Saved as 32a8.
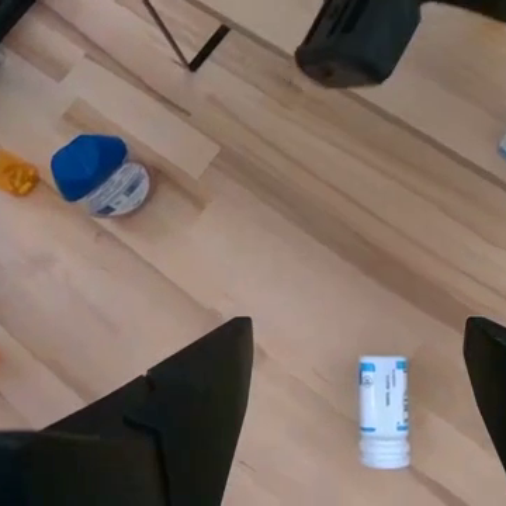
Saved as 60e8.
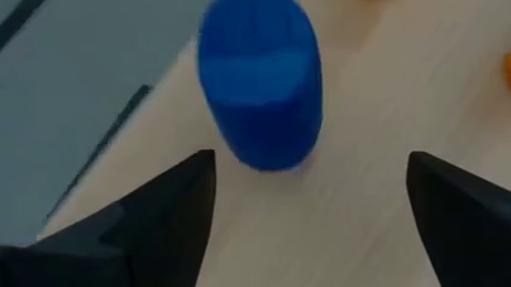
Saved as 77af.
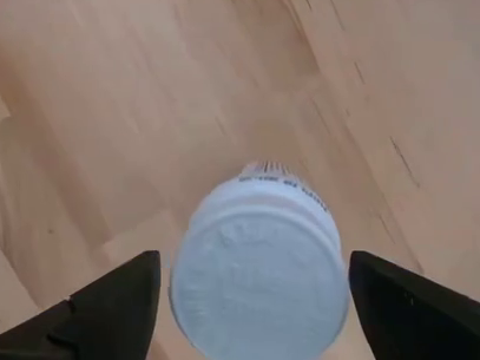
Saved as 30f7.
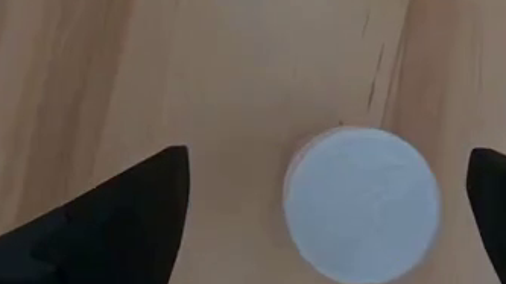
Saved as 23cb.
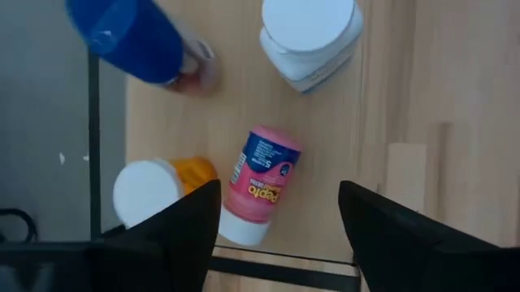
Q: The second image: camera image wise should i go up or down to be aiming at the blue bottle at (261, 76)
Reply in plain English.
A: Head up to aim at the blue bottle at (261, 76).
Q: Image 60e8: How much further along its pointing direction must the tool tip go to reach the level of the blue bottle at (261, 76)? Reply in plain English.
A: 21 millimetres more.
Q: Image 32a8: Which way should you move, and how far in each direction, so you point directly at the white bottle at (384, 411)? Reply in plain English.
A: Translate 37 millimetres right and 174 millimetres down.
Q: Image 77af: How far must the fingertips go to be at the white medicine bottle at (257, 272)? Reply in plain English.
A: 21 millimetres in a straight line.
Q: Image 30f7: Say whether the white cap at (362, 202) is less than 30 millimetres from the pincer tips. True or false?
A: True
